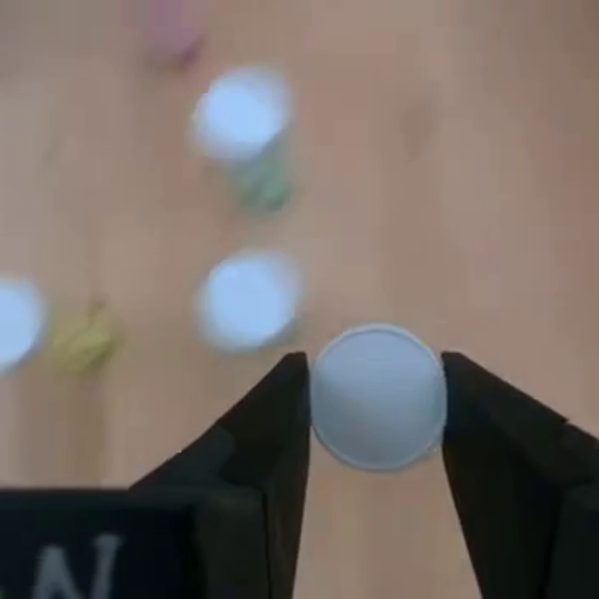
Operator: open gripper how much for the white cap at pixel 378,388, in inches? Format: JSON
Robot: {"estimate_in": 1}
